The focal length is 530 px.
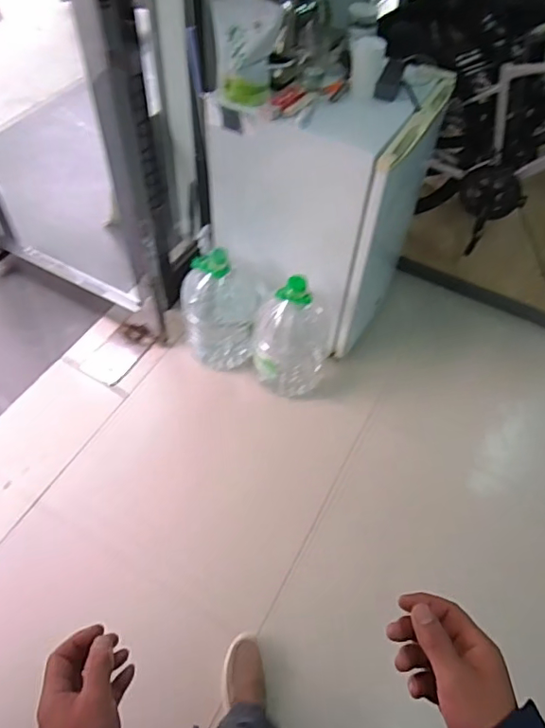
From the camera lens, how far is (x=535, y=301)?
2.04 meters

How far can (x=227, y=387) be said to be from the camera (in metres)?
1.78

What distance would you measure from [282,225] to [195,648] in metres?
1.20

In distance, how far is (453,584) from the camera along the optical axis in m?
1.77

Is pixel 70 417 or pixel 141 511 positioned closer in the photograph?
pixel 141 511

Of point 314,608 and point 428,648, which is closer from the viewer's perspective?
point 428,648

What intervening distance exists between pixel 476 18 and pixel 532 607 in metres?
2.24

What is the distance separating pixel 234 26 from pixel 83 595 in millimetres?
1473

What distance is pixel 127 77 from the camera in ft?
4.12

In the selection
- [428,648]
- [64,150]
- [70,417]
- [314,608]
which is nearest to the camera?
[428,648]

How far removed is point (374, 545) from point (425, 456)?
42.8cm

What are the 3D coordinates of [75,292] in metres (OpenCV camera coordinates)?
(-0.724, -0.262, 1.920)

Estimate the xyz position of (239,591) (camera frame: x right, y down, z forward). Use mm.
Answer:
(-89, 615, 1468)

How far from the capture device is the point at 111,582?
1.46 m

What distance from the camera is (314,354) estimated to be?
176.2 centimetres

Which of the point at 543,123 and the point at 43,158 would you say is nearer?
the point at 543,123

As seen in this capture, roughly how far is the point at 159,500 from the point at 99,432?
31.7cm

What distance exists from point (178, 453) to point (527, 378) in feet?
4.38

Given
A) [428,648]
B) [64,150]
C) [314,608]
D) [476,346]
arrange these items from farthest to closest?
[64,150] > [476,346] > [314,608] > [428,648]

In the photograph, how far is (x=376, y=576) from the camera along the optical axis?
1575mm

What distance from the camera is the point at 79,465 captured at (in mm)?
1626

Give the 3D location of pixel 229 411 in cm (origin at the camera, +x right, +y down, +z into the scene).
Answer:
(-14.0, 15.2, 172.5)

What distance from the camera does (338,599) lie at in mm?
1457
